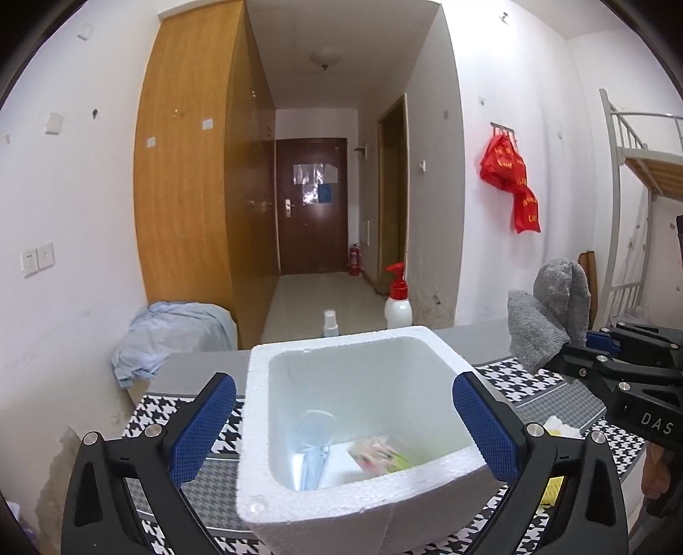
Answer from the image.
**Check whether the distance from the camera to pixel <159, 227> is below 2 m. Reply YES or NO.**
YES.

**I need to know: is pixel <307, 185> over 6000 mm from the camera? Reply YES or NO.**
NO.

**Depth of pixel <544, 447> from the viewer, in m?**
Roughly 0.053 m from the viewpoint.

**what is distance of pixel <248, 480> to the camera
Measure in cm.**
The depth is 10.4 cm.

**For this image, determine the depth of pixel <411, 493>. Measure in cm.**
Close to 9.7 cm.

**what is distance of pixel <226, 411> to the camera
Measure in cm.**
That's 9.4 cm.

